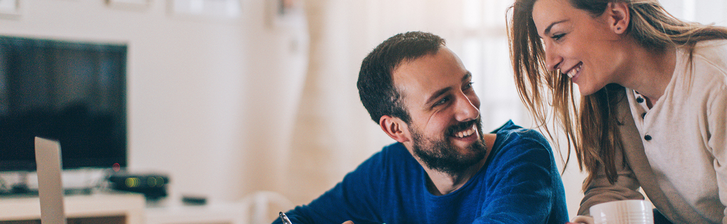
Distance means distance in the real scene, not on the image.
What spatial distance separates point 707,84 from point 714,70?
25 millimetres

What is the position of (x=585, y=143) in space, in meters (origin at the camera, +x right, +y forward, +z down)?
(0.47, 1.10, 0.07)

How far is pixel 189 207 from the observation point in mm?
2426

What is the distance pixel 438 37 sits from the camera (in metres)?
1.14

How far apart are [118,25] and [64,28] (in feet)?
0.81

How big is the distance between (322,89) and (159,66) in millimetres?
898

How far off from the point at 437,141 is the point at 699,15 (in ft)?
2.98

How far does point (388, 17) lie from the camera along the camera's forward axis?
271 cm

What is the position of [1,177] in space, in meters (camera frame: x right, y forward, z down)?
(-1.67, 2.38, 0.30)

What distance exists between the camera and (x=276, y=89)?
3248 mm

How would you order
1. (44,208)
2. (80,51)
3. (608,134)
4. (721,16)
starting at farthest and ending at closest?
(80,51), (721,16), (608,134), (44,208)

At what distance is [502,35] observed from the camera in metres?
2.32

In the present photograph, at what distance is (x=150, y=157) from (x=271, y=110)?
2.56ft

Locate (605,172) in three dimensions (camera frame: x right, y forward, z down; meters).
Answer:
(0.51, 1.09, 0.13)

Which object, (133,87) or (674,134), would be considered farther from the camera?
(133,87)

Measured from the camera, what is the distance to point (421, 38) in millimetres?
1114

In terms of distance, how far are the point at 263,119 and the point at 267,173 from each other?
0.34m

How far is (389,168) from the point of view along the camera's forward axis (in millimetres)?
1277

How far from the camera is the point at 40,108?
2.33 meters

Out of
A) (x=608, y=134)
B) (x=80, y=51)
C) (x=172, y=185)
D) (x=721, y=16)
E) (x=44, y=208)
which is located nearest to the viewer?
(x=44, y=208)

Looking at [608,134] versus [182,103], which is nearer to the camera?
[608,134]

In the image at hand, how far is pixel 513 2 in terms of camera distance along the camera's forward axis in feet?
3.49

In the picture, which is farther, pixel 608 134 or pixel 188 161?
pixel 188 161
